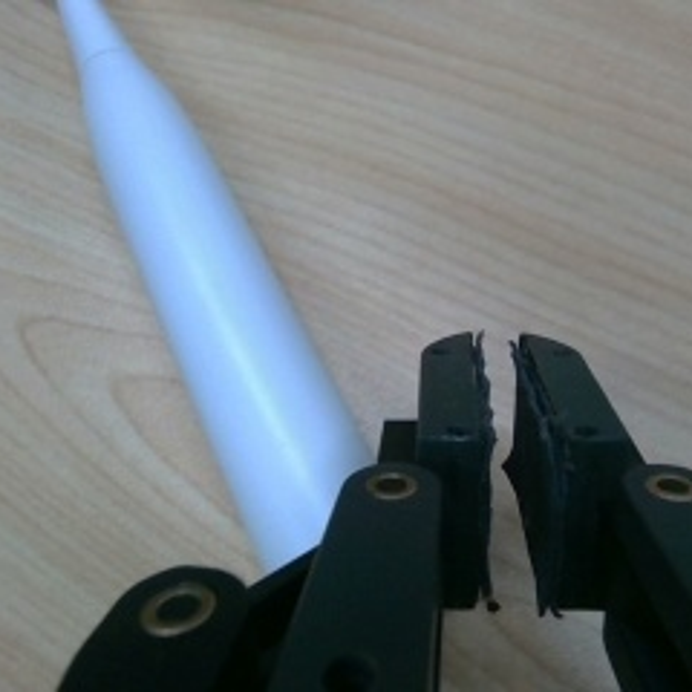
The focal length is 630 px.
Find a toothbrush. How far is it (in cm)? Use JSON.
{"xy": [289, 448], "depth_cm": 9.4}
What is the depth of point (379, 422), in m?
0.130
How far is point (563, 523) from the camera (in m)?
0.076
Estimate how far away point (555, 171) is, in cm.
15.8
